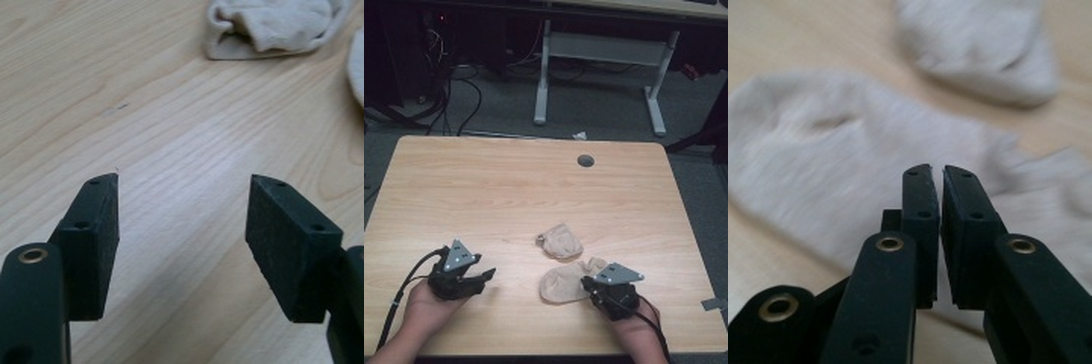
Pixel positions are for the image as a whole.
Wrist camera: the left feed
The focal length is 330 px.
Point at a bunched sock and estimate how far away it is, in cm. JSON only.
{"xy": [269, 26], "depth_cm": 19.8}
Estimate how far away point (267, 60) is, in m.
0.21
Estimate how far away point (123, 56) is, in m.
0.21
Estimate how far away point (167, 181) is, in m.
0.16
